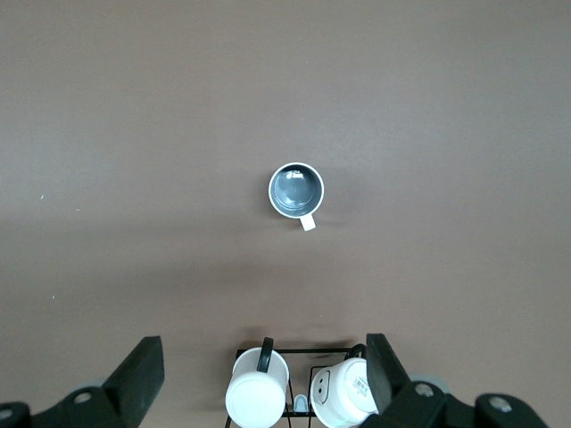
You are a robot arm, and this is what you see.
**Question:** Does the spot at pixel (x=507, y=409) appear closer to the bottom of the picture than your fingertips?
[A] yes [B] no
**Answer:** [A]

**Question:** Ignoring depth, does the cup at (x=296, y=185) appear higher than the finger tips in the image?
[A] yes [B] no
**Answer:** [A]

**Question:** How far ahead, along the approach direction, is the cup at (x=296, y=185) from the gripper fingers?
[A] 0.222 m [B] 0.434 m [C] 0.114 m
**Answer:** [B]

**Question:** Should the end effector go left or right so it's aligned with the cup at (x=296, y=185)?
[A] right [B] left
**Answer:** [A]

